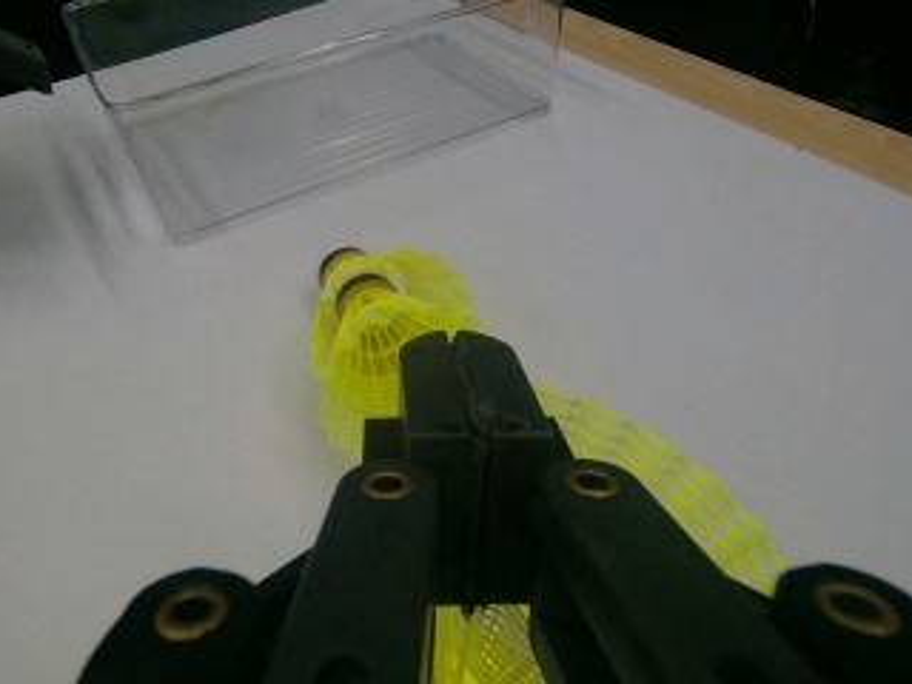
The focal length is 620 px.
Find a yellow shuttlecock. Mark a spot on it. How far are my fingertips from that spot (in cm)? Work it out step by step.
Where the fingertips would meet: at (447, 378), depth ≈ 11.2 cm
Yellow shuttlecock: at (391, 297), depth ≈ 22.3 cm
Ahead = object depth − fingertip depth = 22.3 − 11.2 = 11.1 cm
Right of the fingertips ≈ -1.1 cm
Down from the fingertips ≈ -2.2 cm
Total distance = √(ahead² + right² + down²) = √(11.1² + (-1.1)² + (-2.2)²) = 11.4 cm
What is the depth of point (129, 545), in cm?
21.3
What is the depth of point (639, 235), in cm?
30.7
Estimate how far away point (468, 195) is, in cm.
33.9
